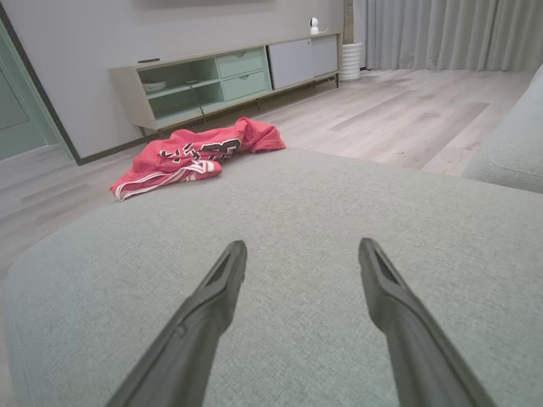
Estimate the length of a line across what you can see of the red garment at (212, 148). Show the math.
True size ≈ 28.0 cm
Edge pixels: (127, 171), (278, 131)
Size in pixels = √((278 - 127)² + (171 - 131)²) = 156 px
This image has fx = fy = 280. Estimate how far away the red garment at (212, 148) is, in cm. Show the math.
Depth = focal length · true size / size in pixels = 280 · 28.0 / 156 = 50.3 cm
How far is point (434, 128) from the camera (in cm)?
159.9
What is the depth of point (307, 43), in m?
2.406
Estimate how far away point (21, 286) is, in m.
0.319
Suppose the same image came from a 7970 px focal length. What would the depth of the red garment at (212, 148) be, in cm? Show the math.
Depth = focal length · true size / size in pixels = 7970 · 28.0 / 156 = 1430.5 cm
